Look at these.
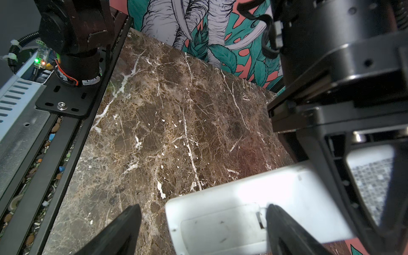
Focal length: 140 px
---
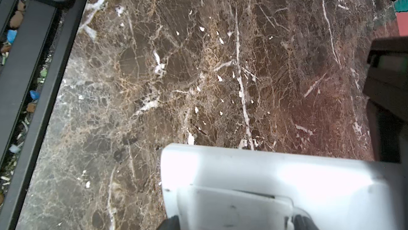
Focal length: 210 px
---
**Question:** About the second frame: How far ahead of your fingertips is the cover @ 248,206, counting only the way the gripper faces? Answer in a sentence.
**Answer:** The remaining forward travel before the fingers are even with the cover @ 248,206 is 0.01m.

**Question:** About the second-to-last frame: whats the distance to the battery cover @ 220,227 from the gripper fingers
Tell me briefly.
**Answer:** Distance from the fingertips to the battery cover @ 220,227: 0.02m.

